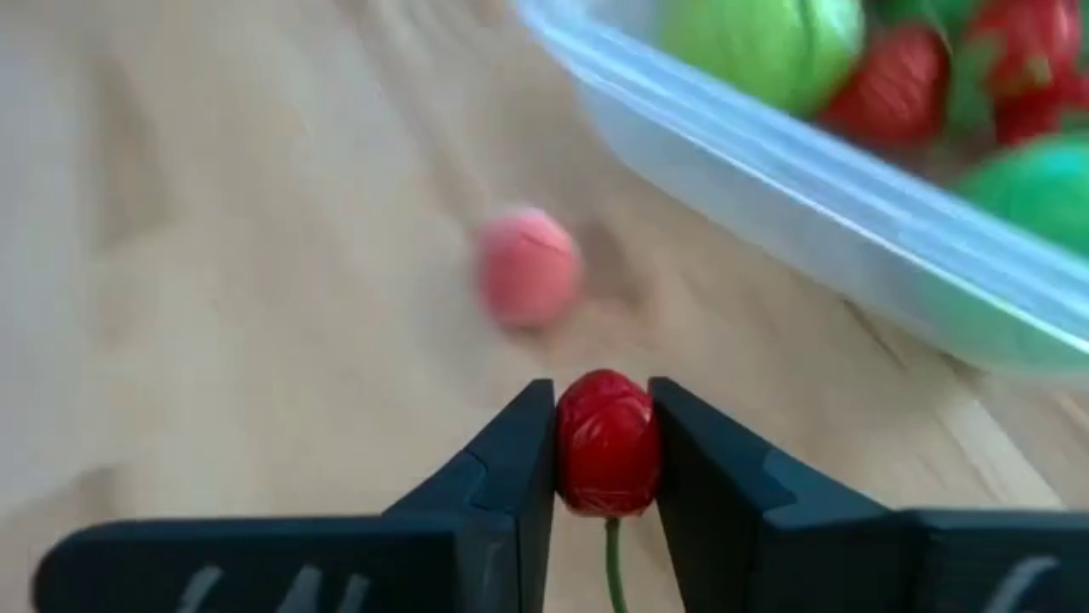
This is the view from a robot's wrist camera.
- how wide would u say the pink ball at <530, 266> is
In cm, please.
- 2.8 centimeters
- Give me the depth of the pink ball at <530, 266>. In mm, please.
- 140 millimeters
